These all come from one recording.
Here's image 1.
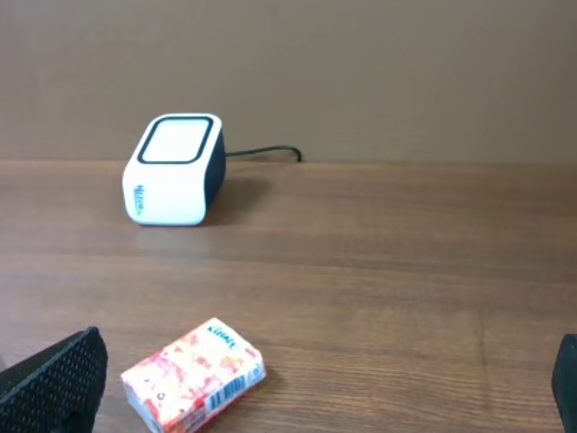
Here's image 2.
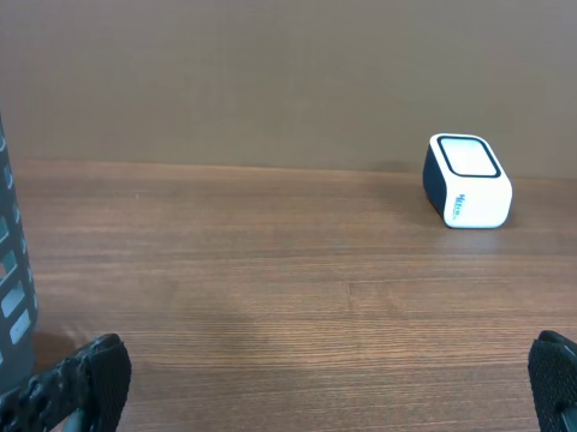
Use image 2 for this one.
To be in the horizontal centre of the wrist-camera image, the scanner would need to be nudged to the left.
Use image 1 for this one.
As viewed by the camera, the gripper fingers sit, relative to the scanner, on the right.
